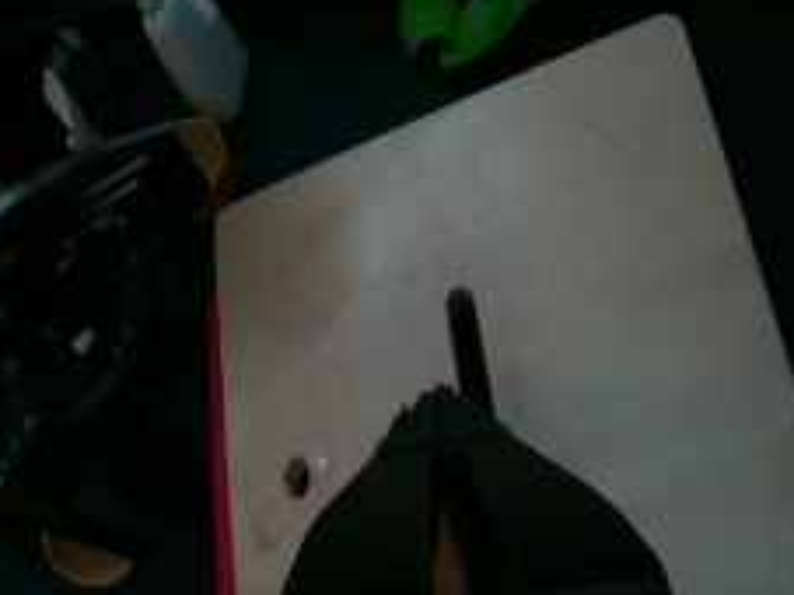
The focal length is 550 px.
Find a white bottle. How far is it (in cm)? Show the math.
Position in the image: (197, 47)
Opposite edges: (169, 69), (230, 28)
Apparent size = √((230 − 169)² + (69 − 28)²) = 73 px
Physical size ≈ 3.8 cm
Depth = focal length × physical size ÷ apparent size = 550 × 3.8 ÷ 73 = 28.6 cm
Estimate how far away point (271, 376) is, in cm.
16.3
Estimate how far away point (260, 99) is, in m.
0.313
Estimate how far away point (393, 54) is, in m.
0.295
